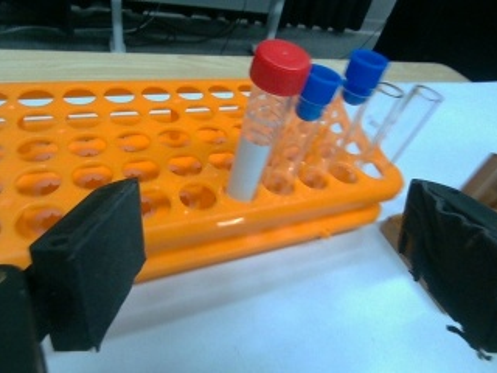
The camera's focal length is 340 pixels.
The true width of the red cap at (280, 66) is 0.8 in.
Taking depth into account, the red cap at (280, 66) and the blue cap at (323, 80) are 1.1 in apart.
